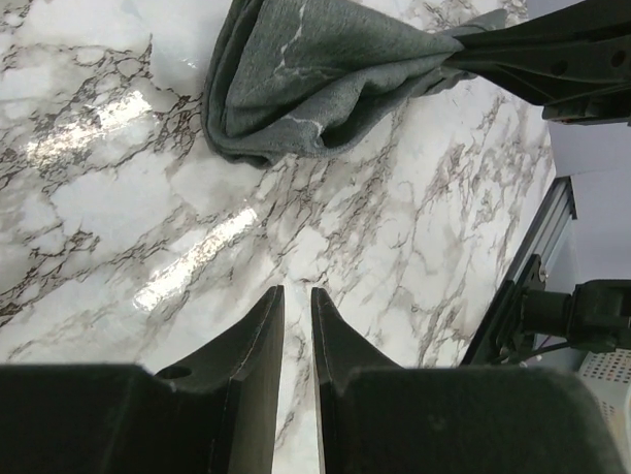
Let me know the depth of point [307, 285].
298 millimetres
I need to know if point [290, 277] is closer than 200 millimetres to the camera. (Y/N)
N
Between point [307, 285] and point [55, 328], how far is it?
162 millimetres
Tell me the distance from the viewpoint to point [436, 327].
433 millimetres
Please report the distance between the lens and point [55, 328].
185 millimetres
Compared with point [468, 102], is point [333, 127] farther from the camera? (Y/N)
N
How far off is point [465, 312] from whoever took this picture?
480 millimetres
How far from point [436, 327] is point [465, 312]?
68 millimetres
